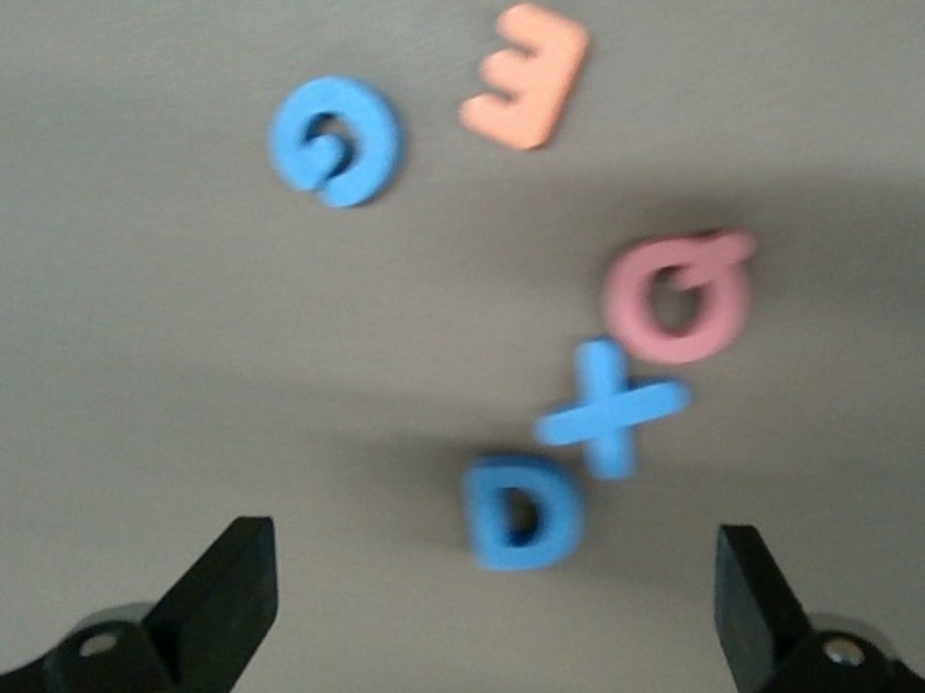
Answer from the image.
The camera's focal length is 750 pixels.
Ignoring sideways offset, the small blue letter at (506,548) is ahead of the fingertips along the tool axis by 4.1 cm.
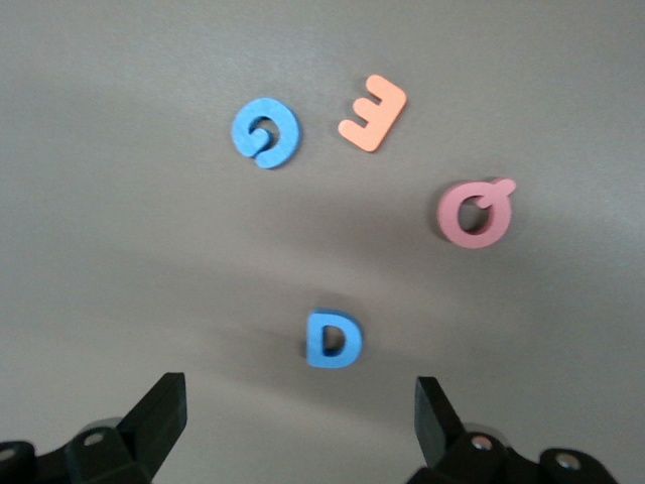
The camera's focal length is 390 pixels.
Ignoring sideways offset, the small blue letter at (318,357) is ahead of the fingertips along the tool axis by 4.5 cm.
